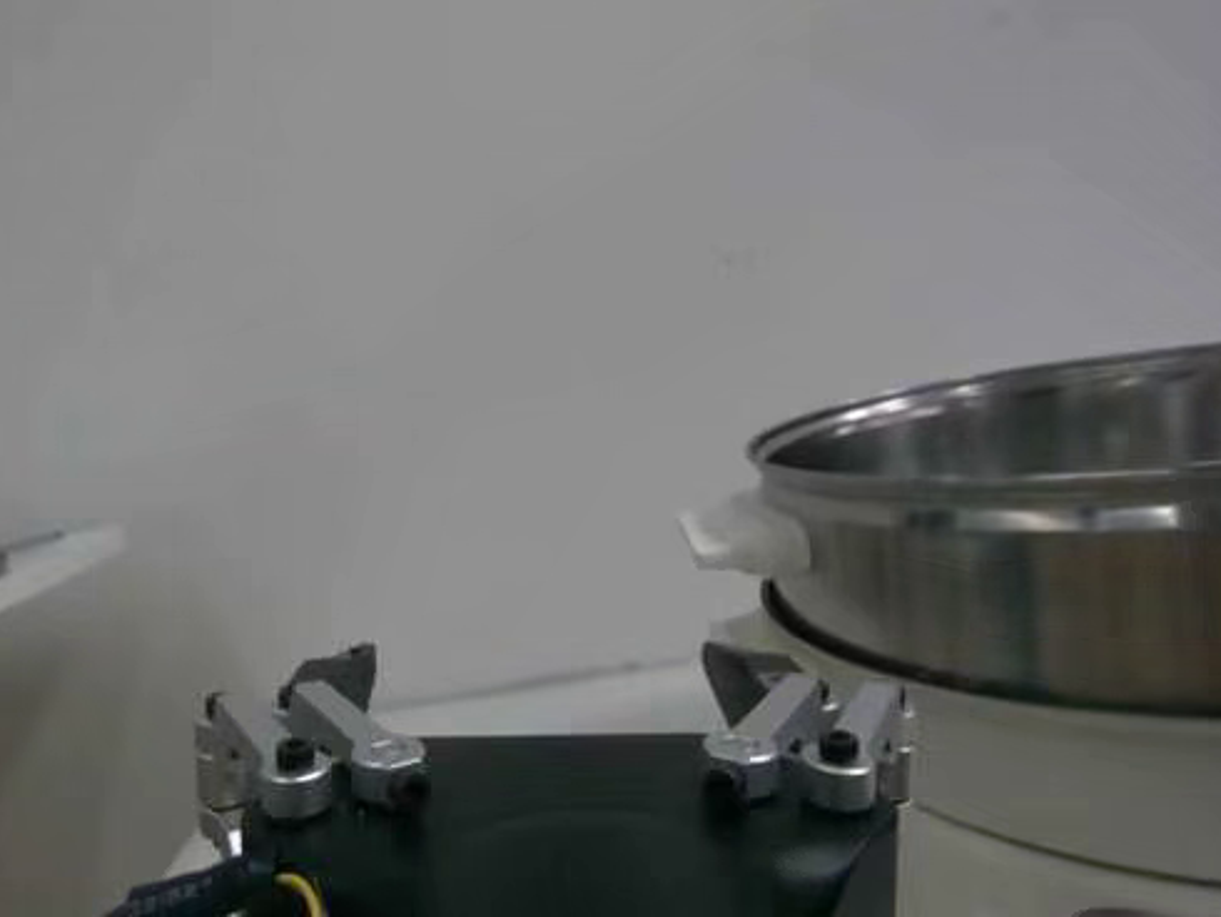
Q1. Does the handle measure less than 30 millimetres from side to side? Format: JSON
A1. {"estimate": false}

